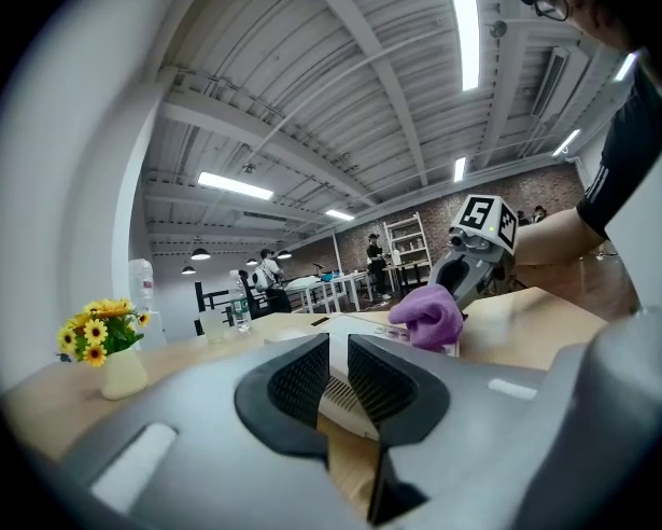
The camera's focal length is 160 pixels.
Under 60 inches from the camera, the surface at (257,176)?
No

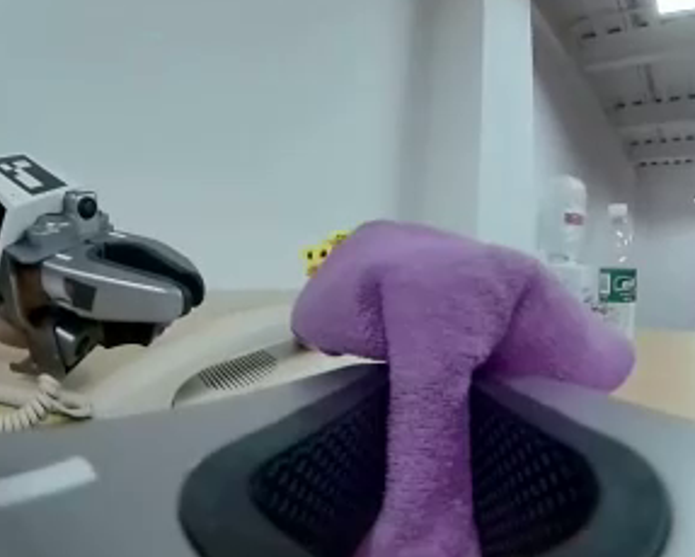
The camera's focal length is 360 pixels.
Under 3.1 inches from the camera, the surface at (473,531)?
No

